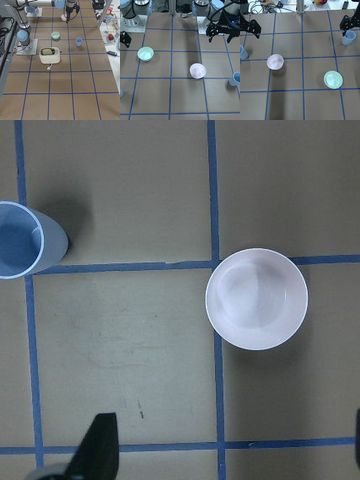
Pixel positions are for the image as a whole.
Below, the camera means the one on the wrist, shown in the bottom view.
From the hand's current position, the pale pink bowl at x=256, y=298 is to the right.
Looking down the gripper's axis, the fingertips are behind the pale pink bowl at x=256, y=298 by 33.7 cm.
